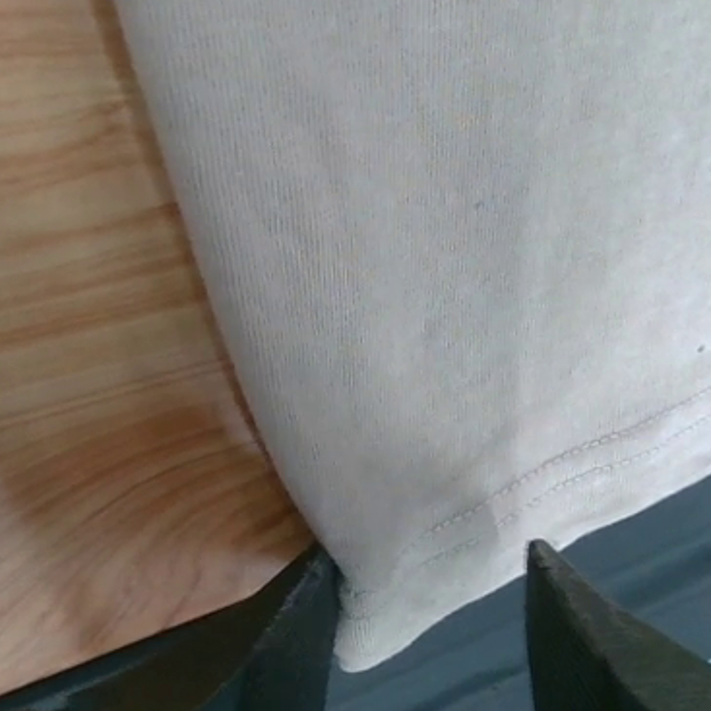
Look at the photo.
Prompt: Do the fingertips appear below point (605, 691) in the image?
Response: no

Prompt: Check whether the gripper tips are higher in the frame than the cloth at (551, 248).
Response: no

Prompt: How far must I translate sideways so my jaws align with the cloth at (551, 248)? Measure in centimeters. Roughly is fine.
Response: right 2 centimeters

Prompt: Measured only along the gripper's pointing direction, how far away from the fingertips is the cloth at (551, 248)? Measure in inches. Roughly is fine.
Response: about 1 inch

